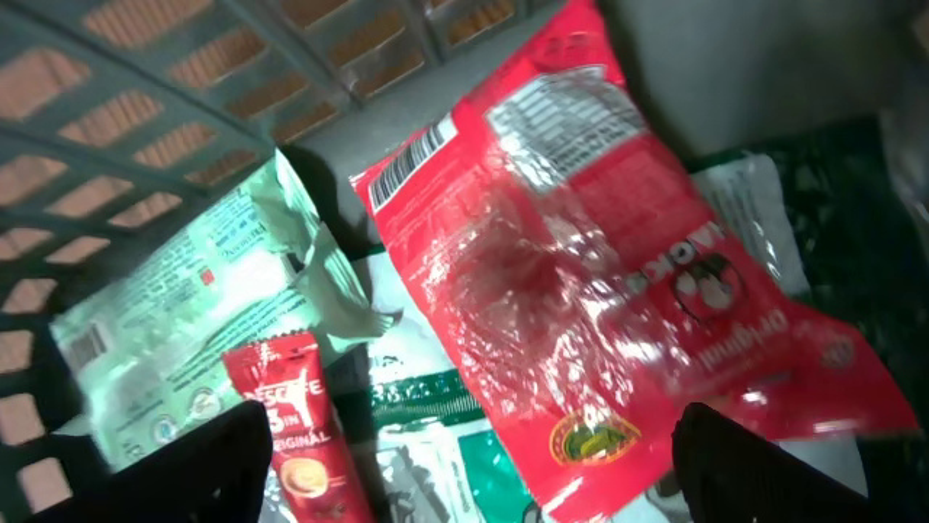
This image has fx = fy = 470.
- When a scanner sweeps this picture from top to bottom, does it reach the pale green packet at <183, 327> later than the small red sachet at <298, 435>?
- no
- Would choosing the pale green packet at <183, 327> be an error if the request was for whichever of the pale green packet at <183, 327> and the green-and-white pack at <421, 422> is further left in the image?
- no
- When pixel columns are numbered from the right, which object has the smaller column index, the pale green packet at <183, 327> or the green-and-white pack at <421, 422>?
- the green-and-white pack
